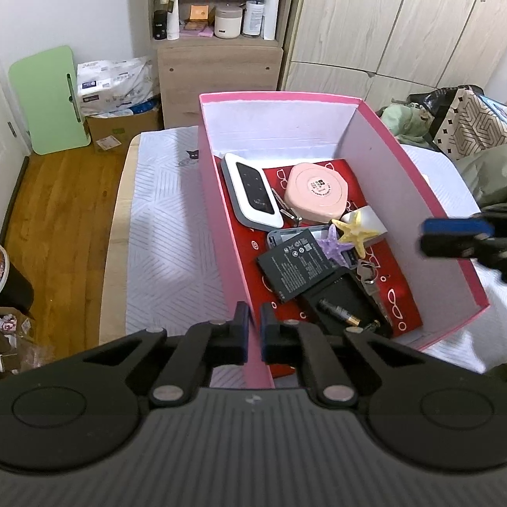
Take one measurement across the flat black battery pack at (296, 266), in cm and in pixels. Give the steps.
True size ≈ 5.0 cm
Edge pixels: (282, 243), (310, 287)
Size in pixels = sqrt((310 - 282)^2 + (287 - 243)^2) = 52 px
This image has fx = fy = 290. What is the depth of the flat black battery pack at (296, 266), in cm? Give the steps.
Distance from the camera = focal length * true size / size in pixels = 290 * 5.0 / 52 = 27.9 cm
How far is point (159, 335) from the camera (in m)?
0.090
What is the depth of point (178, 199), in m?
0.339
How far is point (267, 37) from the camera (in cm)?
90.9
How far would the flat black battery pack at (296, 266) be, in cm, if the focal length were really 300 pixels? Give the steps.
Distance from the camera = focal length * true size / size in pixels = 300 * 5.0 / 52 = 28.8 cm
